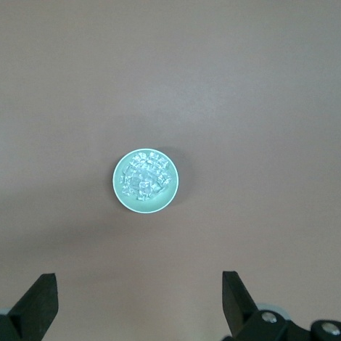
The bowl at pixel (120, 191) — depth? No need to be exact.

around 59 centimetres

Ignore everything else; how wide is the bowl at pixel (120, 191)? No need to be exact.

around 14 centimetres

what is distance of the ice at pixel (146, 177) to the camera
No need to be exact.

around 60 centimetres

